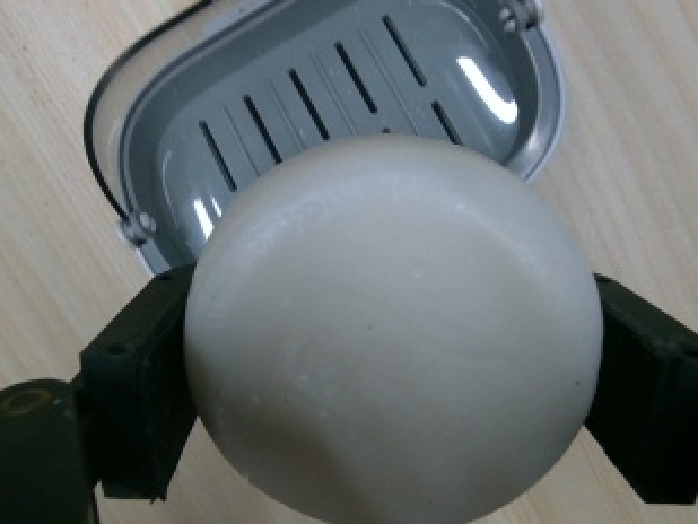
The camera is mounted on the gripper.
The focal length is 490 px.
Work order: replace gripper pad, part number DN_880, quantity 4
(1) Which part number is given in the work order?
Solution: DN_880
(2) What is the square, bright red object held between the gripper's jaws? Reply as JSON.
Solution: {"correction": "The object held between the jaws is not square or bright red; it is round and off-white."}
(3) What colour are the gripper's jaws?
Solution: Black
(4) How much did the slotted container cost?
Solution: I can't tell its price from a photo.
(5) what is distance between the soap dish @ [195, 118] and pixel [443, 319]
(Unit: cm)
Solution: 13 centimeters
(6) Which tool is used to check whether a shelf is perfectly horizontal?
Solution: A spirit level
